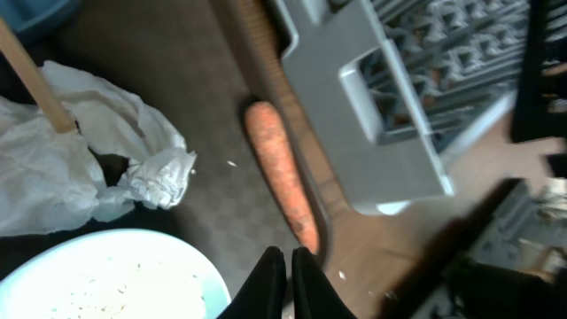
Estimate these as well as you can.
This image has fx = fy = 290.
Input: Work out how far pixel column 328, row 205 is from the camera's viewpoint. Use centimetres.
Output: approx. 26.3 cm
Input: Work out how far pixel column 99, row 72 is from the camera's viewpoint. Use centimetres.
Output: approx. 18.7 cm
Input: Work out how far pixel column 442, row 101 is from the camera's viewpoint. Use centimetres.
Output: approx. 32.4 cm
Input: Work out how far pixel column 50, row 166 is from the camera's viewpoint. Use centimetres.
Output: approx. 15.0 cm
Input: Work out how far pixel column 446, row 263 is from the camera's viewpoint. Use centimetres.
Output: approx. 30.7 cm
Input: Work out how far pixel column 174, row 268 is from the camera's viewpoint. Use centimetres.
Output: approx. 17.5 cm
